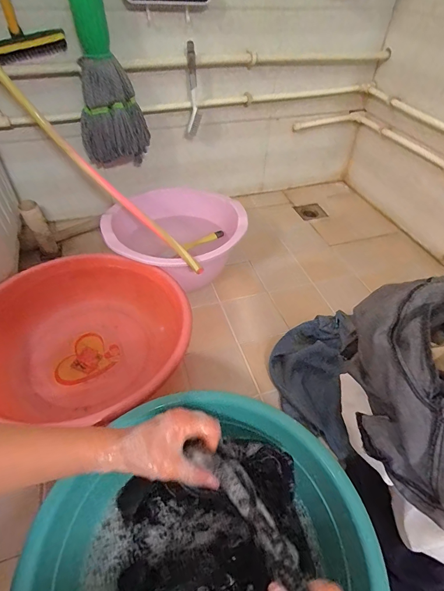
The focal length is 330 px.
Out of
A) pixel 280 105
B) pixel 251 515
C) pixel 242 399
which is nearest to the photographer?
pixel 251 515

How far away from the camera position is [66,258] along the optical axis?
823mm

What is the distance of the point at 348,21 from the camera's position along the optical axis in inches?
42.78

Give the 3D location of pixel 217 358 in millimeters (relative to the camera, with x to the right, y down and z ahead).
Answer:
(-12, 154, 811)

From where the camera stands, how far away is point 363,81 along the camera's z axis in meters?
1.23

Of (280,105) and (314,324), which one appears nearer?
(314,324)

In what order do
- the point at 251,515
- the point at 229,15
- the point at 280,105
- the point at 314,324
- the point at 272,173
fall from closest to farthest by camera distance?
the point at 251,515 < the point at 314,324 < the point at 229,15 < the point at 280,105 < the point at 272,173

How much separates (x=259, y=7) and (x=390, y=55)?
0.50 m

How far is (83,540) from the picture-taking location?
0.47 meters

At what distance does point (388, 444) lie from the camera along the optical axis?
43.0 cm

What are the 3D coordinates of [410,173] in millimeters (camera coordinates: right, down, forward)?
(647, -419, 1143)

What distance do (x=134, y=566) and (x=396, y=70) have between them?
5.138 feet

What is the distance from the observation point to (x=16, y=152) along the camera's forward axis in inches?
39.78

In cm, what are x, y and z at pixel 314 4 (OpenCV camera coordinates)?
(28.8, -90.4, 103.3)

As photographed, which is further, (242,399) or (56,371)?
(56,371)

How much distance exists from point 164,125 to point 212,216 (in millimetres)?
341

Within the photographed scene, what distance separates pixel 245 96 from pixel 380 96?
481 millimetres

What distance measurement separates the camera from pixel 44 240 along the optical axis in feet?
3.44

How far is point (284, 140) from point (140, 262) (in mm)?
807

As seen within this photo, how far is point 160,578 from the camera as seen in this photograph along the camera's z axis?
47.8cm

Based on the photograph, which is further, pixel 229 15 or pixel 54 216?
pixel 54 216

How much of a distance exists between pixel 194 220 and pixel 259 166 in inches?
17.42

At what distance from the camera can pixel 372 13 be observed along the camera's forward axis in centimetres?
108.8
